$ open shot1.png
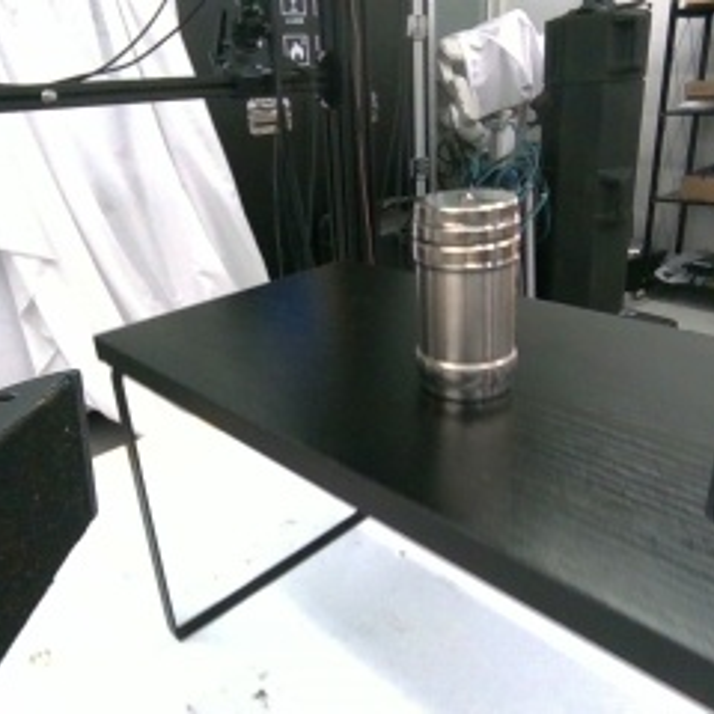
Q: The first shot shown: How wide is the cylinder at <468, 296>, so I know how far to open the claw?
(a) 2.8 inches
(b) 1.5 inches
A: b
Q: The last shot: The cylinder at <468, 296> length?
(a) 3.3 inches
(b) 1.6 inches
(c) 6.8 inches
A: a
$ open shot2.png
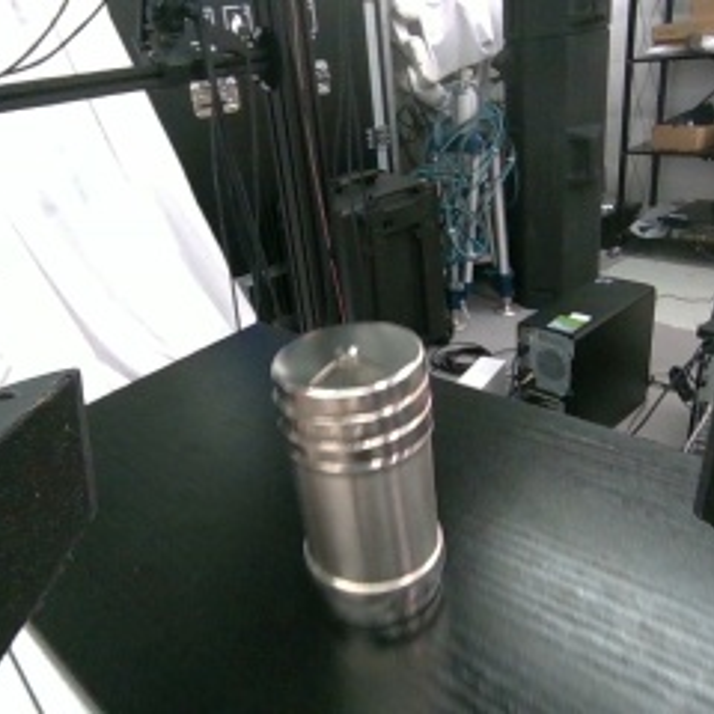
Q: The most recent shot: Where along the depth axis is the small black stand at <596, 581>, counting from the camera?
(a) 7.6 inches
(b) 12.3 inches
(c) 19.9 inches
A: a
